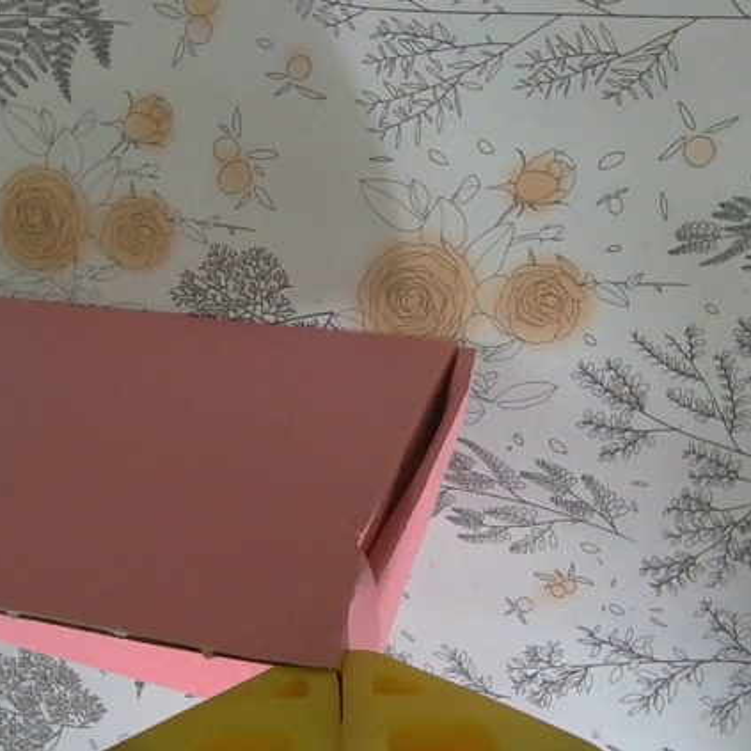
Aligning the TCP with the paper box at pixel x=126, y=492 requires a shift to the left.
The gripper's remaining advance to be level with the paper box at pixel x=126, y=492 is 3.8 centimeters.
